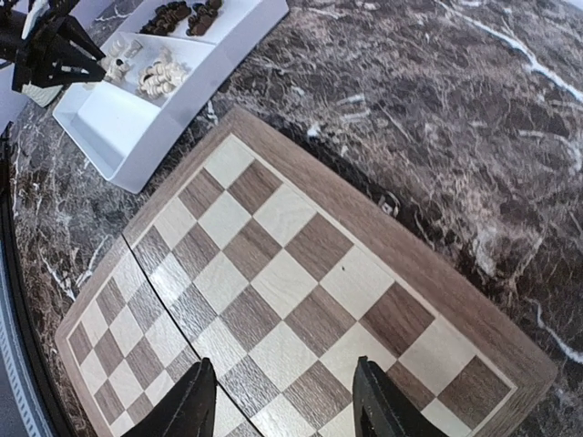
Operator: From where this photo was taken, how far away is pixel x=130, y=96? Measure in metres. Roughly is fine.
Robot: roughly 0.33m
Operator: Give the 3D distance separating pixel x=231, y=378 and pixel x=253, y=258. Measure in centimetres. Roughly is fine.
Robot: roughly 8cm
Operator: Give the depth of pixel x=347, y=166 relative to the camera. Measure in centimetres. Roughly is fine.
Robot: roughly 22cm
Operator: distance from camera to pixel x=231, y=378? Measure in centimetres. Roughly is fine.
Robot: roughly 17cm
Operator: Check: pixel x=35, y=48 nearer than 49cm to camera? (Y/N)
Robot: Y
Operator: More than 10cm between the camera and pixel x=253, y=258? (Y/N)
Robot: Y
